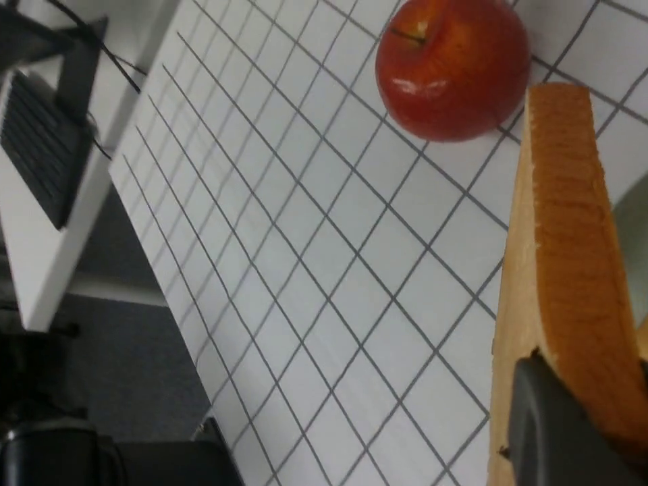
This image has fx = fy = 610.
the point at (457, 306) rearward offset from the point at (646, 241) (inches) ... 2.9
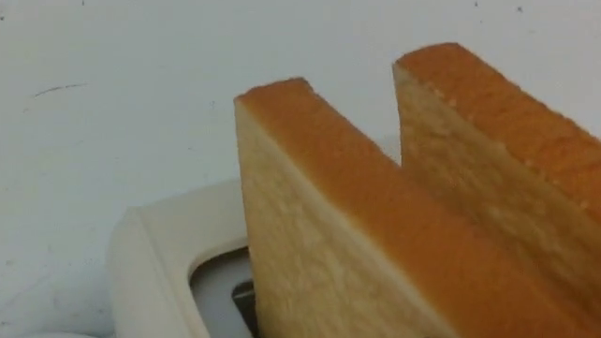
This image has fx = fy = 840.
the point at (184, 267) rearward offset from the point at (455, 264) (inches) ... 3.6
